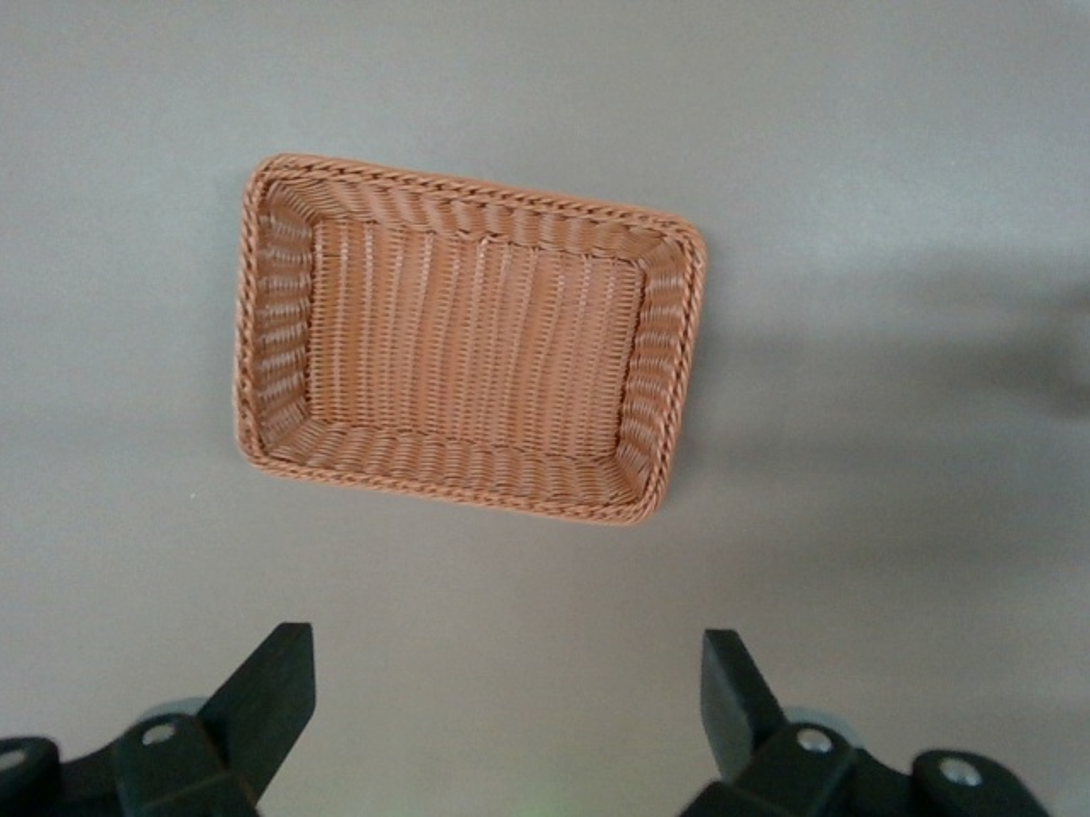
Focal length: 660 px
The true width of the brown wicker basket is 24.4 cm.
Judging from the image, the brown wicker basket is about 34.7 cm long.
In camera coordinates, the brown wicker basket has a depth of 56.1 cm.
